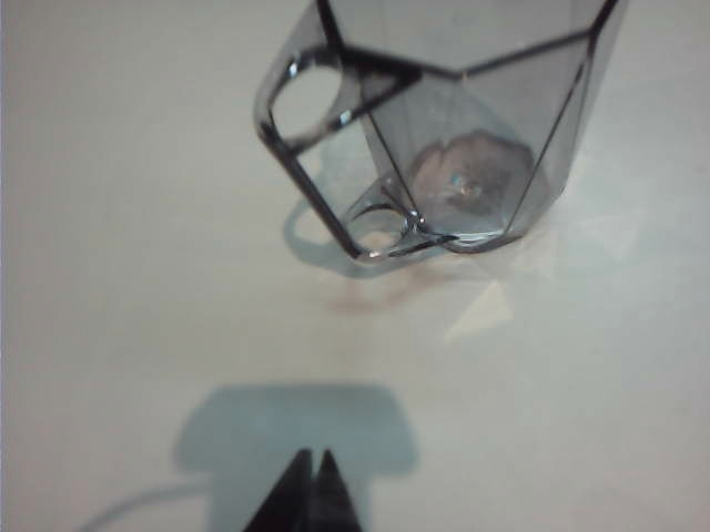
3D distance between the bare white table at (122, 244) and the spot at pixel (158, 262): 2.4 cm
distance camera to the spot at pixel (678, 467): 15.5 cm
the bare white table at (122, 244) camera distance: 24.1 cm
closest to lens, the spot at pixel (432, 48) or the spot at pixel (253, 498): The spot at pixel (253, 498)
